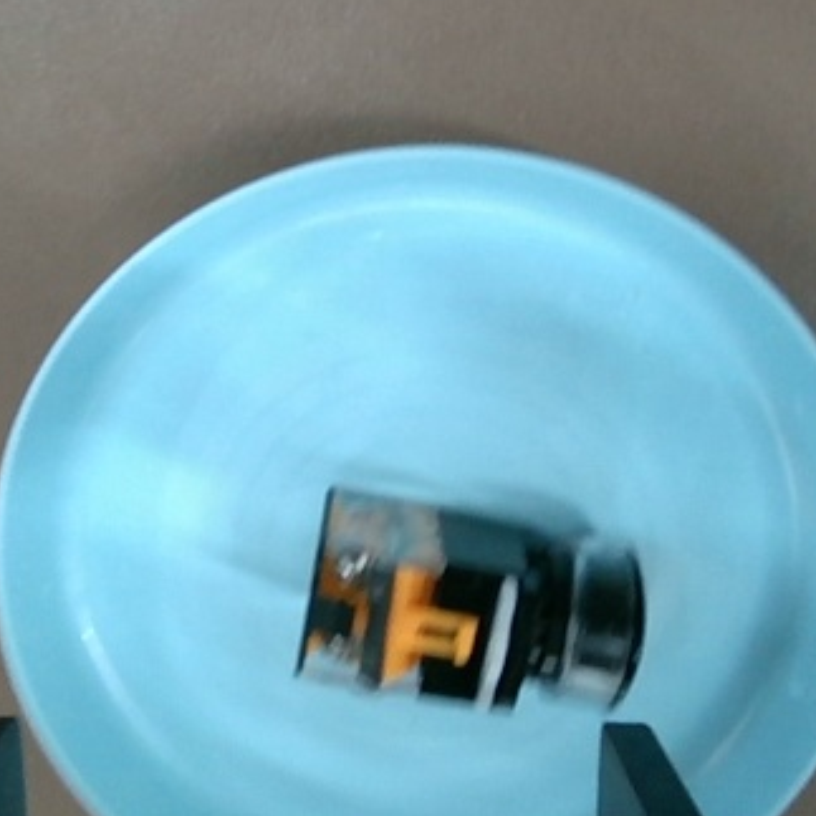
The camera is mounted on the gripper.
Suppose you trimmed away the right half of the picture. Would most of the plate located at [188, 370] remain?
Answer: yes
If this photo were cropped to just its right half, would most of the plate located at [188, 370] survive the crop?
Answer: no
